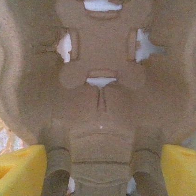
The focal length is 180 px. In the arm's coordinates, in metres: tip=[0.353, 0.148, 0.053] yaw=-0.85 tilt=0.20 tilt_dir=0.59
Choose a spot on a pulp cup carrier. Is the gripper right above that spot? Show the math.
Pulp cup carrier: at (100, 65)
Spot straight below the gripper: (103, 153)
Offset right in the picture ≈ 0.000 m
Offset up in the picture ≈ 0.039 m
Picture right, in the arm's axes = (cos(yaw), sin(yaw)) = (cos(-0.85), sin(-0.85)) = (0.660, -0.751)
Picture up, in the arm's axes = (-sin(yaw), cos(yaw)) = (0.751, 0.660)
Move = offset right · picture right + offset up · picture up = 0.000 · (0.660, -0.751) + 0.039 · (0.751, 0.660) = (0.029, 0.026) m
Target = tip + move = (0.353, 0.148) + (0.029, 0.026) = (0.382, 0.174) m
Length of the move = √(0.029² + 0.026²) = 0.039 m
Lined up (within 0.02 m)? 0.039 ≥ 0.02, so no
